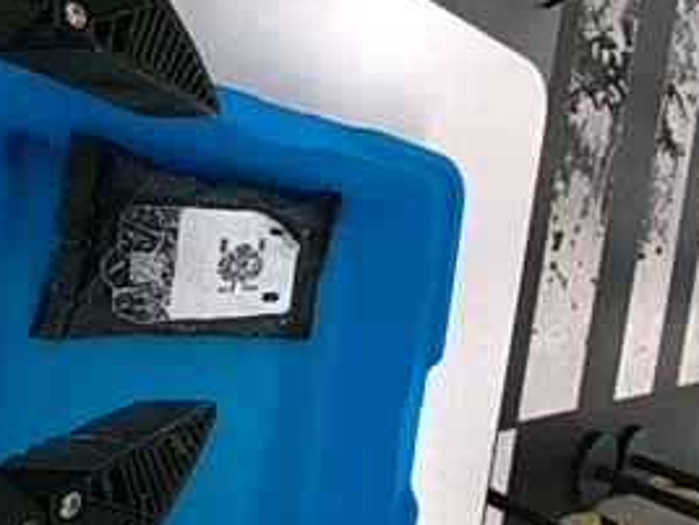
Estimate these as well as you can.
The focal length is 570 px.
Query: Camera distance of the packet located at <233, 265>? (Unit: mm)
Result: 295 mm.
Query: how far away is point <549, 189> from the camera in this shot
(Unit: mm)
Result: 1816 mm.
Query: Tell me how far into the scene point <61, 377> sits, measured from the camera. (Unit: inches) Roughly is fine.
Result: 11 in.
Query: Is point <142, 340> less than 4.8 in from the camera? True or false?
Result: False.
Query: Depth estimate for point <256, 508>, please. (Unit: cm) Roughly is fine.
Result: 35 cm.
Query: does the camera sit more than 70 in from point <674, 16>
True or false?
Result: True.
